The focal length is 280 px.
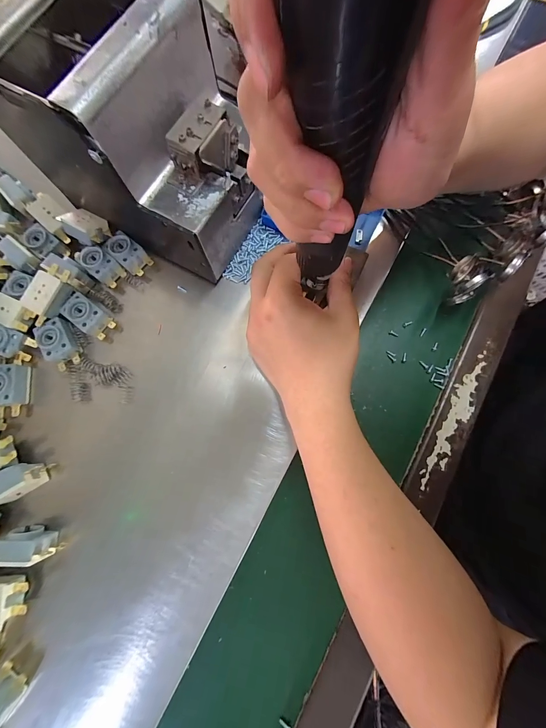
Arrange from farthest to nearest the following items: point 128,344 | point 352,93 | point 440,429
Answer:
point 128,344
point 440,429
point 352,93

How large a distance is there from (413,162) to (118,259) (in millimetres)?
270

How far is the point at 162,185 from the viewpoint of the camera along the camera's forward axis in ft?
0.727

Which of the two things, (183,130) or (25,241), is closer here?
(183,130)

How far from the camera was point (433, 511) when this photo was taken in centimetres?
25.6

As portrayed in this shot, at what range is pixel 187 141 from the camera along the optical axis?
0.200 meters

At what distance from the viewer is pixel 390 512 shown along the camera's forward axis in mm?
198

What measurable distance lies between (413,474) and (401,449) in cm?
2.4

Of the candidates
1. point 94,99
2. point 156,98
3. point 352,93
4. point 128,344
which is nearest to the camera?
point 352,93

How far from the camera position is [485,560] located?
231mm

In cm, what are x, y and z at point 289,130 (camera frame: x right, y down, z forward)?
(0.6, -8.1, 9.8)

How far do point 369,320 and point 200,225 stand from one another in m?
0.187

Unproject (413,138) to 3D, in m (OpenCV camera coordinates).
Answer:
(0.052, -0.082, 0.103)

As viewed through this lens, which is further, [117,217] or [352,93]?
[117,217]

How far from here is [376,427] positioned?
27.4 centimetres

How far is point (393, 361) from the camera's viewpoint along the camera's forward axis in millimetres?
287

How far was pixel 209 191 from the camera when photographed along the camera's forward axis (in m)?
0.220

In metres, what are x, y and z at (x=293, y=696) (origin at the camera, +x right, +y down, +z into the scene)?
(0.017, 0.278, 0.236)

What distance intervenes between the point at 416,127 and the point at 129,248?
26.8cm

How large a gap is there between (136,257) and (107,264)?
0.028 m

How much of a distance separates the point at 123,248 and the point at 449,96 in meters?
0.282

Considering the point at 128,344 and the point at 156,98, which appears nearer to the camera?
the point at 156,98

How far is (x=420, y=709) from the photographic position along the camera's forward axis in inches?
6.98
